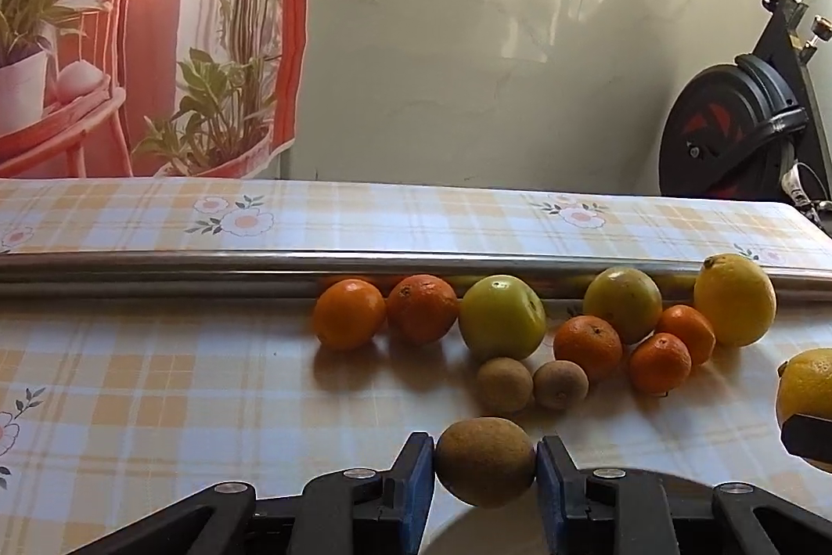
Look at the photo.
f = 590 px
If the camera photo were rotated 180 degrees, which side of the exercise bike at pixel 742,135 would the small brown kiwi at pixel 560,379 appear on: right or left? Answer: right
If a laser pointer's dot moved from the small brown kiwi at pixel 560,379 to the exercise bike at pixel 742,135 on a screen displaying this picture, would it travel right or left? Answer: right
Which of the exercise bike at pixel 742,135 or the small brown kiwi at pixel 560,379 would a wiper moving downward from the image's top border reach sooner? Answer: the exercise bike
